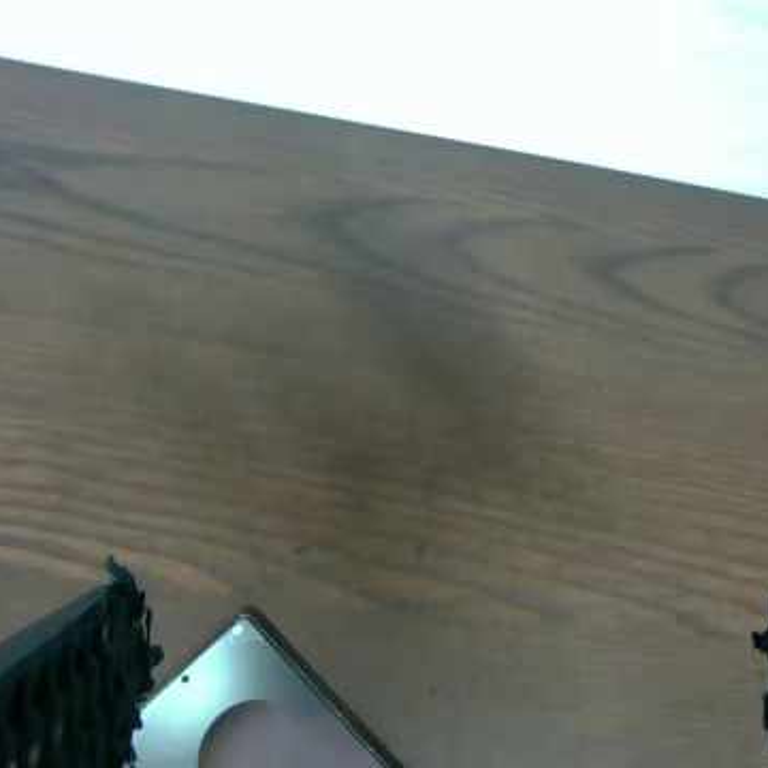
### What is the remaining forward travel for the fingers to reach the phone in millimeters? No need to be exact.
Around 148 mm forward.

### From the wrist camera, does the phone show up left or right of the gripper?
Left.

### In the wrist camera image, does the gripper need to move up or down to point straight at the phone?
Down, in the image.

